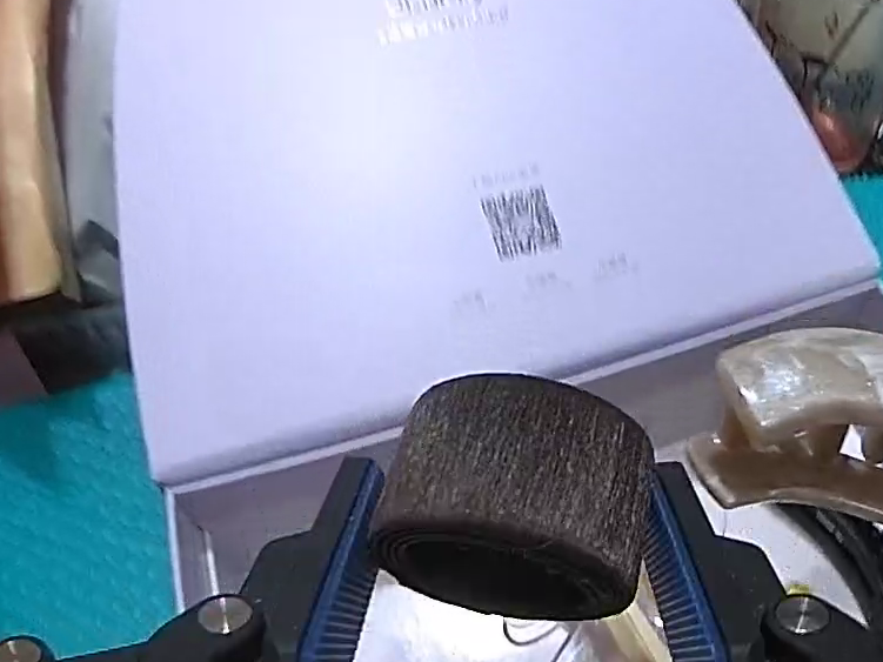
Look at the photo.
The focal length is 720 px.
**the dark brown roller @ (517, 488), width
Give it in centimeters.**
3.7 cm

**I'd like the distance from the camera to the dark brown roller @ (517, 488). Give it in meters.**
0.091 m

